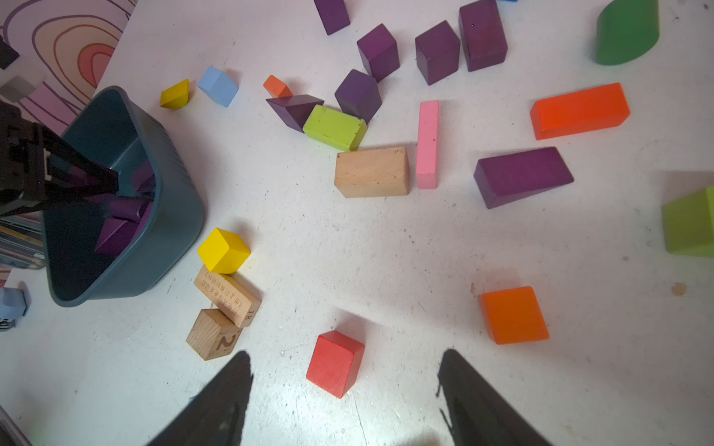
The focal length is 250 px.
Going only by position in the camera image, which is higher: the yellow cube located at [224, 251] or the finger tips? The yellow cube located at [224, 251].
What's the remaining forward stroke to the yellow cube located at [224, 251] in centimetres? 14 cm.
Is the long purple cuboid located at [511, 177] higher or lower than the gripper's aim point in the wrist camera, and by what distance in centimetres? Up by 3 cm.
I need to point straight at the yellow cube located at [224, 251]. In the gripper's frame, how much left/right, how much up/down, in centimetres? Left by 12 cm; down by 4 cm.
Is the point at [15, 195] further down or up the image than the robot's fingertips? Up.
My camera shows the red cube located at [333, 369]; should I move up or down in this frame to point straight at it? Down.
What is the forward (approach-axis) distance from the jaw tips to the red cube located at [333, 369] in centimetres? 5 cm.
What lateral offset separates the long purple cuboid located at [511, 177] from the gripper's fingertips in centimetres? Right by 12 cm.
